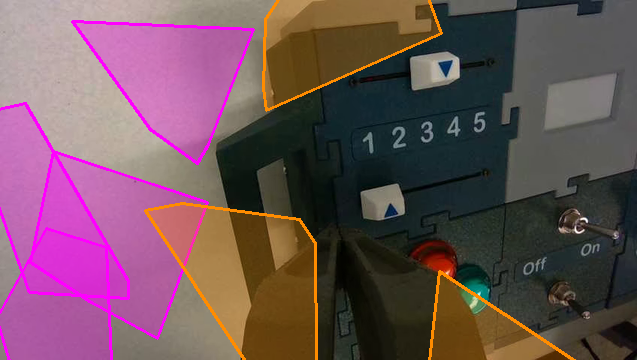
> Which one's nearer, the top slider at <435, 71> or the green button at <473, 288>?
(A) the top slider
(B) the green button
A
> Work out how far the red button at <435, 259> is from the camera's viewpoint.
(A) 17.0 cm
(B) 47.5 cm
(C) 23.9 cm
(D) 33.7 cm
A
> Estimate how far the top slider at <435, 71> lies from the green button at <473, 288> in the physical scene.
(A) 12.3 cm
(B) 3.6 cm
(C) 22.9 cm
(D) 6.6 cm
A
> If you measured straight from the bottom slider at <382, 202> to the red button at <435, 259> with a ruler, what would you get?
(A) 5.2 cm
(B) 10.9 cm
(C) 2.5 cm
A
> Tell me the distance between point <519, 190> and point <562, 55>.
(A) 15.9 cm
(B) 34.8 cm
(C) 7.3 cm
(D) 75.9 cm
C
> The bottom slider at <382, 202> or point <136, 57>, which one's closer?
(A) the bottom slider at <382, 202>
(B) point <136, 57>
A
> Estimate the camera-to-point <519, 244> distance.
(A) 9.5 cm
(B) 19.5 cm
B
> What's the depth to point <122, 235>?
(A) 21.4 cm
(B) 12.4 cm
A
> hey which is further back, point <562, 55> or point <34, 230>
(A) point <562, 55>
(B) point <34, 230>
B
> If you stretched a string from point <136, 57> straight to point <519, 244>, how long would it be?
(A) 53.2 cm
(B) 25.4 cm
B
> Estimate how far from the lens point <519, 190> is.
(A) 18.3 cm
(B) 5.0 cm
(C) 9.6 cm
A
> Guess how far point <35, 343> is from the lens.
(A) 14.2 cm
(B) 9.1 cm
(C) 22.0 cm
C
